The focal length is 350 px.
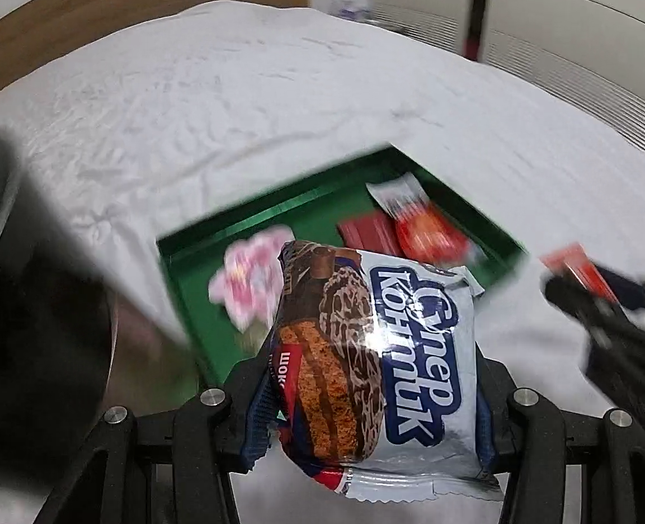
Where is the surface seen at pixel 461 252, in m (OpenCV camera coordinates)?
(0.131, -0.008, 0.308)

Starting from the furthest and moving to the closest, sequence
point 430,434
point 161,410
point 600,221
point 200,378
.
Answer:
point 600,221 > point 200,378 > point 161,410 > point 430,434

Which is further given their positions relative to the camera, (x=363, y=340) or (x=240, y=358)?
(x=240, y=358)

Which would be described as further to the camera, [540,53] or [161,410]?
[540,53]

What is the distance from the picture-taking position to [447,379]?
3.07 inches

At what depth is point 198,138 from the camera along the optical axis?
19.33 inches

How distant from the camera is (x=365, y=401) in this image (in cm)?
7.7

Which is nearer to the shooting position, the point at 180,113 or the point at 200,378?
the point at 200,378

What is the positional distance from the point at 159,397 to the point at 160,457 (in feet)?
0.33

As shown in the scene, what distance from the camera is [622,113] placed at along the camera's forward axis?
0.86 meters

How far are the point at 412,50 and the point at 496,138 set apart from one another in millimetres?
516

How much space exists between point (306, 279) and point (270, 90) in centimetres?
63.2

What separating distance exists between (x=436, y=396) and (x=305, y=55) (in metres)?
0.94

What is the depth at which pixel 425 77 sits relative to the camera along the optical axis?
651mm

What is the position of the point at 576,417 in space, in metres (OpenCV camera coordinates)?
(0.064, 0.042, 0.064)

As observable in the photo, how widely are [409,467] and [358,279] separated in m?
0.05

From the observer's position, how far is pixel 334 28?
103.3 cm

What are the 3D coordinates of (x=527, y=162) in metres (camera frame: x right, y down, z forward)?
(0.296, -0.144, 0.420)

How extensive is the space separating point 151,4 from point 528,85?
1.59 metres

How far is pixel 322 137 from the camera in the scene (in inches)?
18.45

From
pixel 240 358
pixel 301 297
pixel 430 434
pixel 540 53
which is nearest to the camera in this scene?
pixel 430 434

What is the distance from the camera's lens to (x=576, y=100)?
102.1 centimetres

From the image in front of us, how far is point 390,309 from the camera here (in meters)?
0.09
